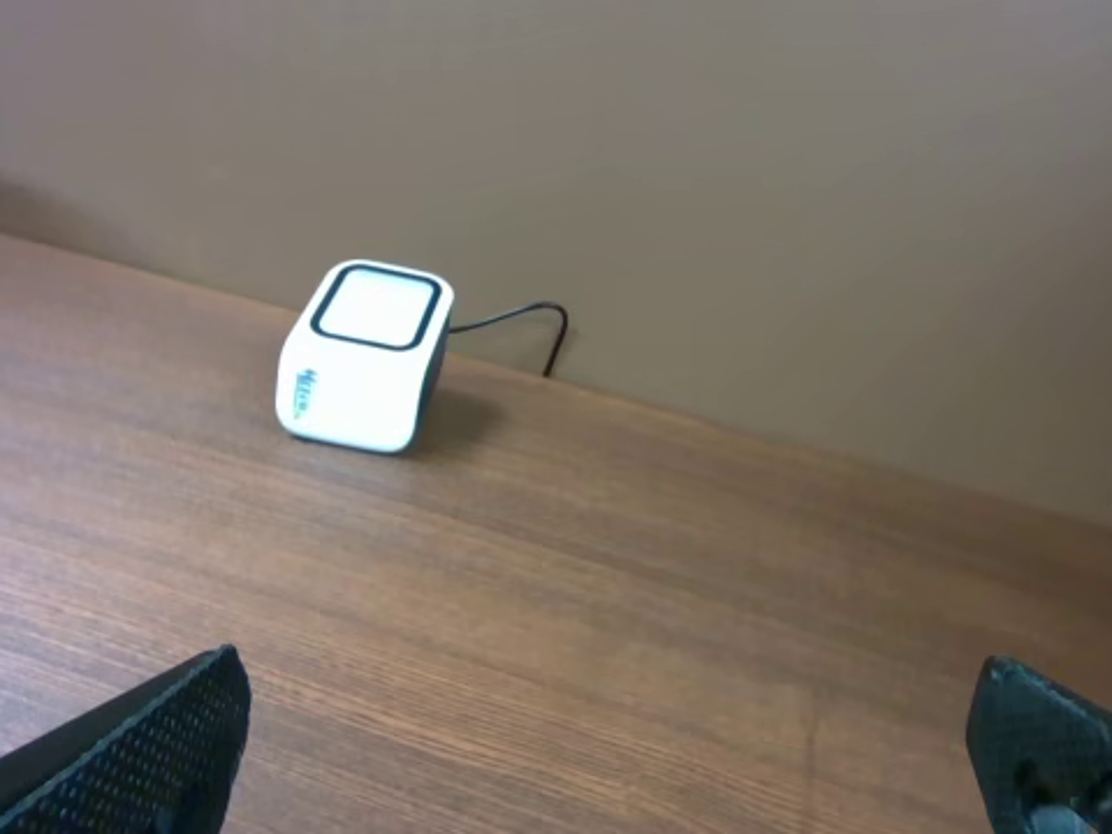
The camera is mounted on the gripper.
Operator: Would you say the white barcode scanner at 367,339 is wider than 5 centimetres?
Robot: Yep
